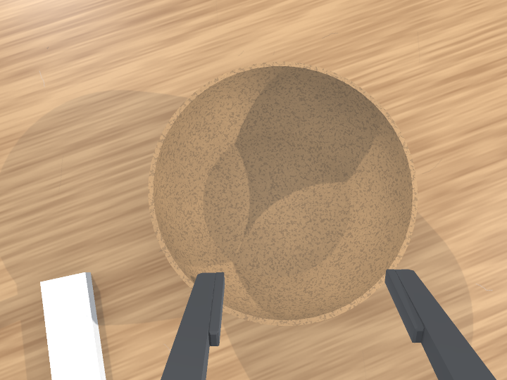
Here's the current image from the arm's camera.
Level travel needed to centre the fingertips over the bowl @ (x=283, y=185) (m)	0.029
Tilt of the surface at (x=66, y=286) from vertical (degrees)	90
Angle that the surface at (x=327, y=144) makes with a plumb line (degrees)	43
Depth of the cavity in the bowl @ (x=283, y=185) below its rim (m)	0.029
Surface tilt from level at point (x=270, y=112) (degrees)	53
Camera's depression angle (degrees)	78
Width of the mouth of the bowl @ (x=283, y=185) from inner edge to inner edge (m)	0.083
